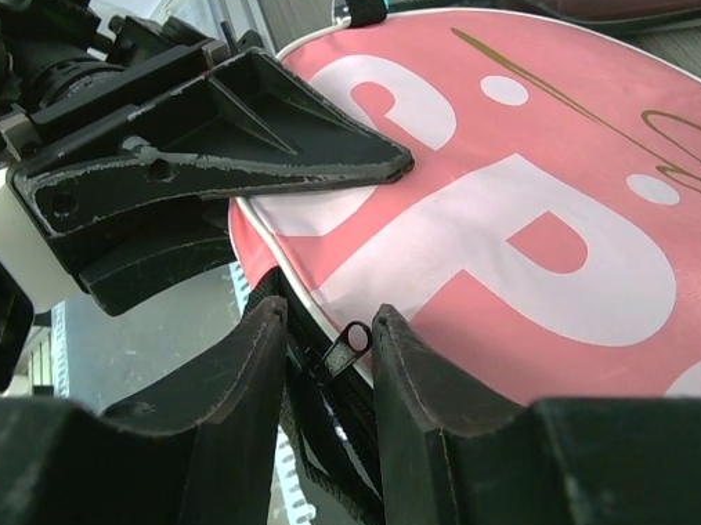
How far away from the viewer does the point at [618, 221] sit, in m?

0.176

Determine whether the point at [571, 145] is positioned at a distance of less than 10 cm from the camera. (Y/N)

N.

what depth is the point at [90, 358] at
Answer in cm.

65.5

